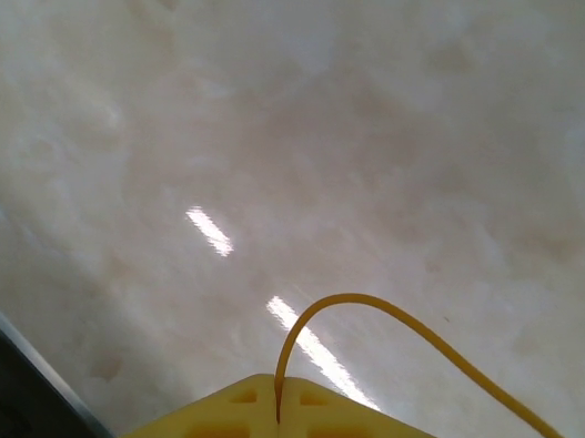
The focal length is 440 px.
How far is the spot at pixel (x=268, y=225) from me, looking through this camera in millimeters? Just the number. -> 162
What's the z-distance of the spot at pixel (x=18, y=212) from the camera in millimeters? Just the number. -> 178
From the camera's point of view, is the spot at pixel (x=59, y=65) more than 90 millimeters away? (yes/no) -> Yes.
distance camera the spot at pixel (x=204, y=335)
Report lengths in millimeters. Just the number. -> 175
At what distance from the camera does the spot at pixel (x=0, y=152) appear in millimeters? Just the number. -> 174
What is the depth value of the spot at pixel (x=109, y=377) in millimeters? Just the number. -> 187
Give an estimate of the distance between the spot at pixel (x=18, y=212) and the spot at pixel (x=109, y=377). Report lengths in millimeters. Just the number. -> 81
